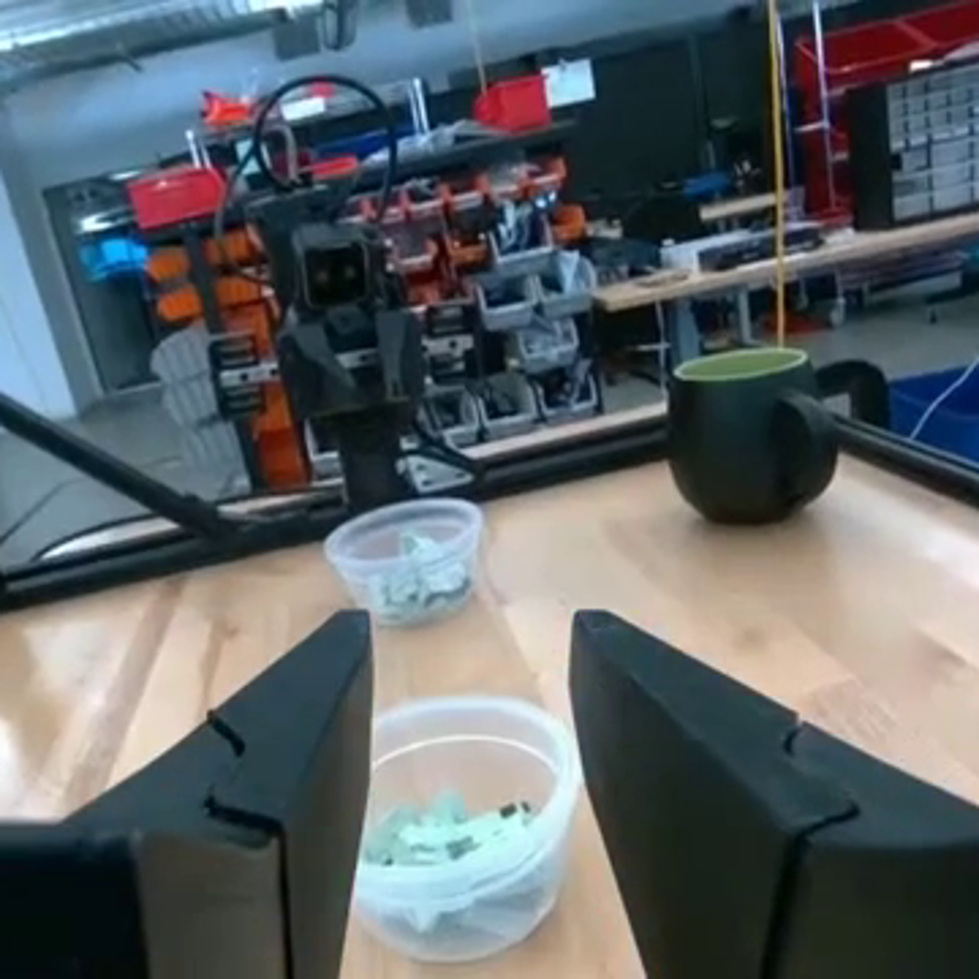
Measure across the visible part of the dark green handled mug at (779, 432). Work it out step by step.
Real span ≈ 11.5 cm
Edges: (779, 349), (779, 520)
Span in the image = 520 - 349 = 171 px
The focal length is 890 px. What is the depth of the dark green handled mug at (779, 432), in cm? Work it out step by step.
Depth = focal length · real span / span in the image = 890 · 11.5 / 171 = 59.9 cm
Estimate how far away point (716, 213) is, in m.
4.087
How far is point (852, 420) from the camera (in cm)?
68.7
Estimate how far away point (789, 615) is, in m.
0.477
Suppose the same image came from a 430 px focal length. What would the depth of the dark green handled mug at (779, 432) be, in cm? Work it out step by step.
Depth = focal length · real span / span in the image = 430 · 11.5 / 171 = 28.9 cm
